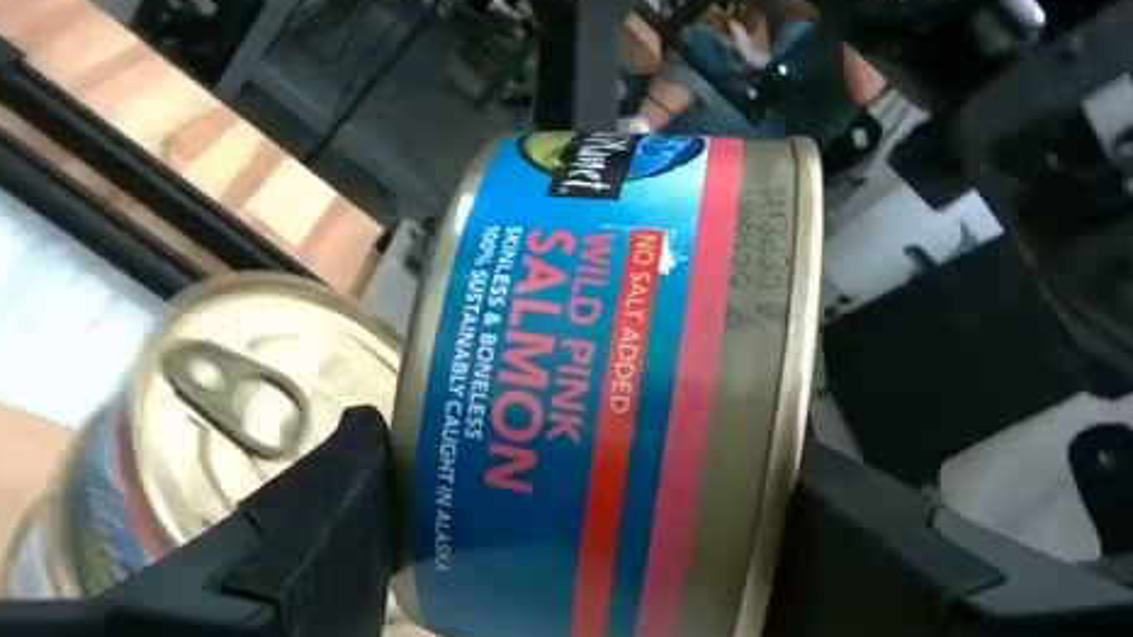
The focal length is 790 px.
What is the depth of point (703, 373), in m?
0.082
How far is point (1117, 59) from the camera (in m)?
0.164
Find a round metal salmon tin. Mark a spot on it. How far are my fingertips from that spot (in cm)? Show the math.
Where the fingertips would meet: pixel (554, 449), depth: about 11.0 cm
Round metal salmon tin: pixel (609, 414), depth: about 8.3 cm
Forward = object depth - fingertip depth = 8.3 - 11.0 = -2.7 cm
Right of the fingertips: about 0.3 cm
Down from the fingertips: about -0.8 cm
Distance = sqrt(forward^2 + right^2 + down^2) = sqrt((-2.7)^2 + 0.3^2 + (-0.8)^2) = 2.8 cm
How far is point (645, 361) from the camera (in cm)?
8.3
